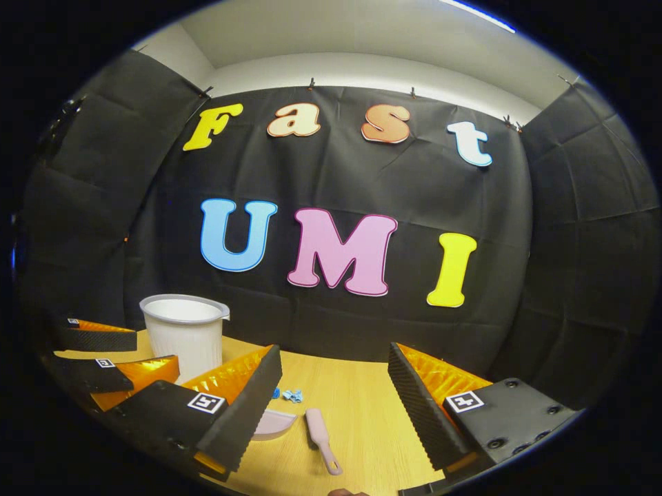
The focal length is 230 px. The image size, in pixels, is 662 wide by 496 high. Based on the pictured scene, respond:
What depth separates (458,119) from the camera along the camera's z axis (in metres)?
0.80

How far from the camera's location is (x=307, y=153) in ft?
2.62

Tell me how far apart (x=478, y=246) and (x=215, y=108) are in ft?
4.95

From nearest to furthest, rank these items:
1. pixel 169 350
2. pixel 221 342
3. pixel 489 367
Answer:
pixel 169 350 < pixel 221 342 < pixel 489 367

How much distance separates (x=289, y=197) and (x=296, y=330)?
1.806ft

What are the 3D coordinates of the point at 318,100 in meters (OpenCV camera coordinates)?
(-0.062, -0.831, 0.865)

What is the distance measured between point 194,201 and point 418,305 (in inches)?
40.04

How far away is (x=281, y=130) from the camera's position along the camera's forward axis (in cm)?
83.8

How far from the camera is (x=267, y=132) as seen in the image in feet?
2.75

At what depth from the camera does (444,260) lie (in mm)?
712

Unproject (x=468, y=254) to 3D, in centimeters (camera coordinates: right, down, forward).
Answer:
(51.2, 2.5, 70.7)

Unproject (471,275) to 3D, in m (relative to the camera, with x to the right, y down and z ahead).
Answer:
(0.525, 0.115, 0.699)

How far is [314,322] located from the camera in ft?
2.42

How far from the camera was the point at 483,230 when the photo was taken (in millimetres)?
713

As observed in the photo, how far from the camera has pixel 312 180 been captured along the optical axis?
0.78 m

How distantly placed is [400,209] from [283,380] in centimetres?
74.5

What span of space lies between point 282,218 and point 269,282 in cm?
26.6

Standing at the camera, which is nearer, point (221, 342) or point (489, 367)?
point (221, 342)

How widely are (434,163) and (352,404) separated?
97.9 centimetres

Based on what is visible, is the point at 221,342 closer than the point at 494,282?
Yes

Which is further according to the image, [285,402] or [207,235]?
[207,235]

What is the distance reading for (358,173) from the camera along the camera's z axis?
76.8 centimetres

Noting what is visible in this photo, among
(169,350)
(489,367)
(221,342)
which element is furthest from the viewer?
(489,367)
